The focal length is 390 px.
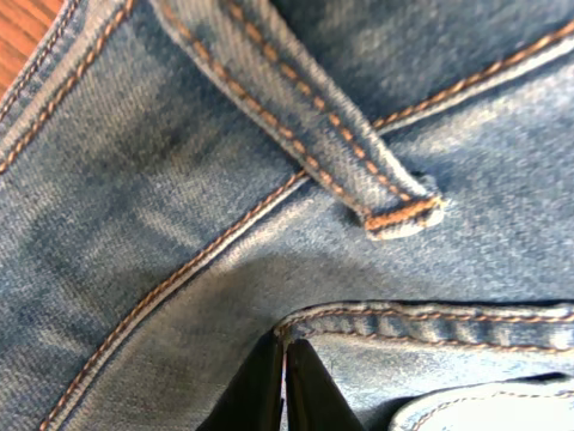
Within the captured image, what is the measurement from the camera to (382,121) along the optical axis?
7.8cm

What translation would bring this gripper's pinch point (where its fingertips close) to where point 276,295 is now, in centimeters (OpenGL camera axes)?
(-0.2, 1.3, -0.7)

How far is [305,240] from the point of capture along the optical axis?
0.302 ft

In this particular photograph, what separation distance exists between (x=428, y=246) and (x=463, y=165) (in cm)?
2.0

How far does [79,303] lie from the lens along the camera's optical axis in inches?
3.98

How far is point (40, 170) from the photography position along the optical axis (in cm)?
8.8

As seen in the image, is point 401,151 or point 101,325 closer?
point 401,151

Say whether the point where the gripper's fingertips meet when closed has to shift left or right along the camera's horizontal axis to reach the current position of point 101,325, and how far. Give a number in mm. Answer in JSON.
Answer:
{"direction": "left", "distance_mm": 49}

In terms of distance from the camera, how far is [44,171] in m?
0.088

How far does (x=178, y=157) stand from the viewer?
88mm

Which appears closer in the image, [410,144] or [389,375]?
[410,144]

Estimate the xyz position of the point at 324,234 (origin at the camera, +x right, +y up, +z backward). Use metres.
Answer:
(0.009, -0.004, -0.091)

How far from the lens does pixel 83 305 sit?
10.1 centimetres

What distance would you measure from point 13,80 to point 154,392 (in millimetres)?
92

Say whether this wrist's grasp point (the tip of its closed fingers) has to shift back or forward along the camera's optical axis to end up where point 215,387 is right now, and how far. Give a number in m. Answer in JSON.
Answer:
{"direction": "forward", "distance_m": 0.019}

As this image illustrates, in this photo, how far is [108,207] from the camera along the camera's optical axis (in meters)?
0.093

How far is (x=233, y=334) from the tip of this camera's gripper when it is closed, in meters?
0.018

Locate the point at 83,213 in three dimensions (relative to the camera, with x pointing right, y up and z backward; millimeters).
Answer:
(-49, 0, -93)

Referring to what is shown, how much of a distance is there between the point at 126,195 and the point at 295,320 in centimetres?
5.3

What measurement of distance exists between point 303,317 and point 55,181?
0.069 metres

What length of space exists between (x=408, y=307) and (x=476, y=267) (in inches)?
0.73

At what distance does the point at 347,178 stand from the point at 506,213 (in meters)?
0.035

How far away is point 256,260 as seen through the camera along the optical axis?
9.5cm

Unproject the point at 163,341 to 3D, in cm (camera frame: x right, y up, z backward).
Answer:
(-3.4, -3.5, -10.6)

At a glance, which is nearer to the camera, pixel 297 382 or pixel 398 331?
pixel 297 382
